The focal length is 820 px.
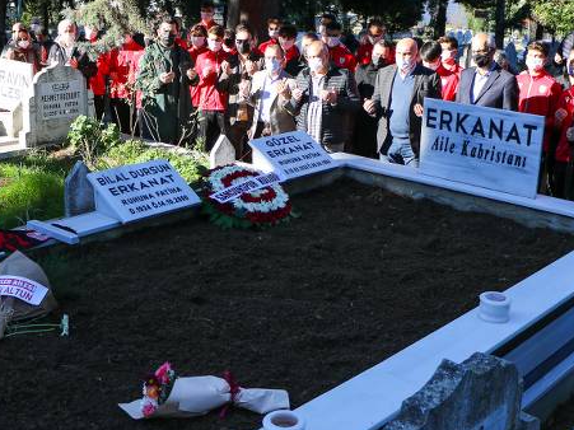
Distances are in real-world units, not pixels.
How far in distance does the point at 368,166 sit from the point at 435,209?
962 millimetres

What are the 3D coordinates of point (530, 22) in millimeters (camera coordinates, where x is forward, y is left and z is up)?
(21390, -6351, 5041)

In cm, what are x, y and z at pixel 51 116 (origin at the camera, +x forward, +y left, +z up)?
(1074, 311, 130)

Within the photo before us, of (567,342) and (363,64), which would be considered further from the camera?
(363,64)

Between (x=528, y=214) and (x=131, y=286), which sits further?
(x=528, y=214)

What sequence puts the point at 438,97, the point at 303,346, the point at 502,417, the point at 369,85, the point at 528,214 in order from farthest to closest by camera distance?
the point at 369,85, the point at 438,97, the point at 528,214, the point at 303,346, the point at 502,417

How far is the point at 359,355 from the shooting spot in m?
4.20

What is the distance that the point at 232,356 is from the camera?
13.6 feet

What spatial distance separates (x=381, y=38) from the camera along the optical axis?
32.9 feet

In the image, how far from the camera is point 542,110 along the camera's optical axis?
769 cm

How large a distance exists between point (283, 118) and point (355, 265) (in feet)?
11.5

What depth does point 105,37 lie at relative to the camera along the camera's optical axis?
1386 centimetres

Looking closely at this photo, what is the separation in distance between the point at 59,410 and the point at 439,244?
322cm

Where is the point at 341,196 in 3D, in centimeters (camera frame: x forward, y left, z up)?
(716, -48, 16)

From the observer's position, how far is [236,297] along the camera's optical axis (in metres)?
4.88

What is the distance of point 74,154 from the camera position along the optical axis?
10.1m

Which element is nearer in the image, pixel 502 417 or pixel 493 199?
pixel 502 417

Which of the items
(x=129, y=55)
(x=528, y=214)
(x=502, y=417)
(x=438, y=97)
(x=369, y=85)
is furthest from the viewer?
(x=129, y=55)

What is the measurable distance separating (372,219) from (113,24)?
346 inches

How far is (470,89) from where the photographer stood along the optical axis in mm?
7655

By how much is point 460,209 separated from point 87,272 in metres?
3.19

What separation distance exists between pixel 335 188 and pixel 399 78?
1.30m

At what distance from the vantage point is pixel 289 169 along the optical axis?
7071mm
